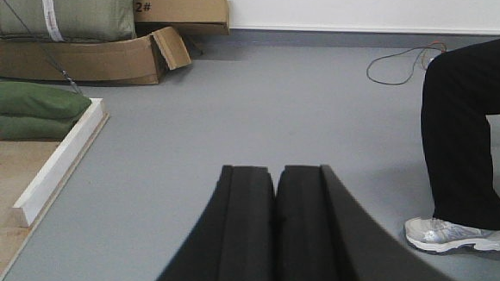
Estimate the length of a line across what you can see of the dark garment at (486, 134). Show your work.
Real span: about 51.5 cm
Opposite edges: (486, 42), (486, 227)
Span in pixels = 227 - 42 = 185 px
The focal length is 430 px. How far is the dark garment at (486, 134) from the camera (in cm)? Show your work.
Depth = focal length * real span / span in pixels = 430 * 51.5 / 185 = 119.7 cm
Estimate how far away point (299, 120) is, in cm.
186.1
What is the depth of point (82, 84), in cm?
211.6
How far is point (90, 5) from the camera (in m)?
1.91
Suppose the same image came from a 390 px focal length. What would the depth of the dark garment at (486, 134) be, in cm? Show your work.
Depth = focal length * real span / span in pixels = 390 * 51.5 / 185 = 108.6 cm
